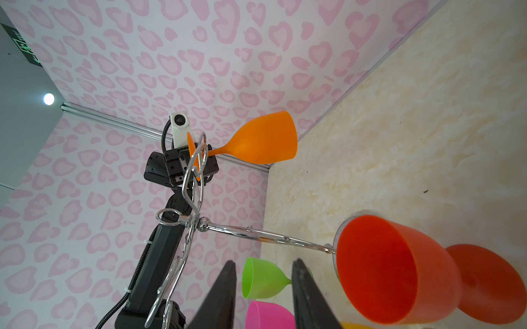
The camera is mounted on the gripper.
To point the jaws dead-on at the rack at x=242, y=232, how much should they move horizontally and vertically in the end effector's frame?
25 mm to the left, 108 mm down
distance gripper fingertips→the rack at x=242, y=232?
172 mm
